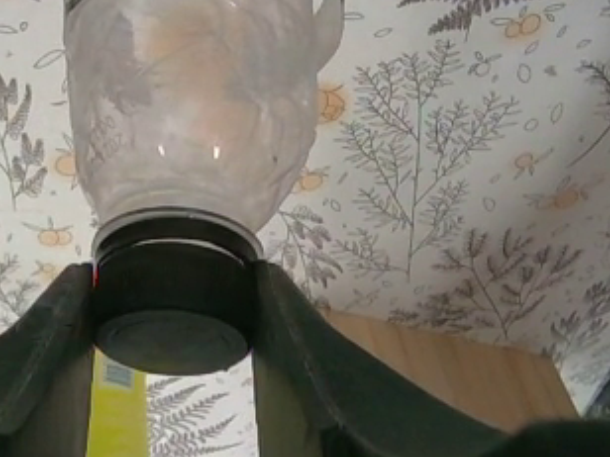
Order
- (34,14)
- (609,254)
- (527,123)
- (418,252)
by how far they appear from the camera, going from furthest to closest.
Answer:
(609,254), (418,252), (527,123), (34,14)

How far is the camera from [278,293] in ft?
0.406

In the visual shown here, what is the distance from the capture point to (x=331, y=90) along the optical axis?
312 mm

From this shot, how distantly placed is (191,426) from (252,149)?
1.308ft

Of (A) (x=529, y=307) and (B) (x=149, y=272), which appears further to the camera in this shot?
(A) (x=529, y=307)

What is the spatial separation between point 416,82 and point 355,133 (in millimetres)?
34

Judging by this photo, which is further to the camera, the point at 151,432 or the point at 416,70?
the point at 151,432

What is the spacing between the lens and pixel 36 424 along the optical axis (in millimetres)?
72

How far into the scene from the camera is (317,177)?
0.349m

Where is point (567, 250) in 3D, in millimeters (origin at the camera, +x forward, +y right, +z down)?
(432, 135, 11)

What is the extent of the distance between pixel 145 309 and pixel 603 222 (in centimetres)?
34.0

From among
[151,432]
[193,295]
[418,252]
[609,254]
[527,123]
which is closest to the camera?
[193,295]

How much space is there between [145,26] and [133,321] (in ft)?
0.184

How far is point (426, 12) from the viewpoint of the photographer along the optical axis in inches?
11.50

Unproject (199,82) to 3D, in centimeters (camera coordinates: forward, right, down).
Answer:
(14.2, -2.0, -2.7)

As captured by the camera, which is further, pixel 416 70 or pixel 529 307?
pixel 529 307

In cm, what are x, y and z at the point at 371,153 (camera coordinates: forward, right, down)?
(34.4, 2.8, -3.3)

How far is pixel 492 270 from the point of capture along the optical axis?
433 mm

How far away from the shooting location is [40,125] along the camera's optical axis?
0.962ft

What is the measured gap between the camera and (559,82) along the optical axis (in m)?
0.335

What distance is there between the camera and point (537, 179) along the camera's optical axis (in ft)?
1.248

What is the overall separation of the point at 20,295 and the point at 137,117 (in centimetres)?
26.0

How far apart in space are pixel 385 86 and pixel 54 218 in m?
0.153
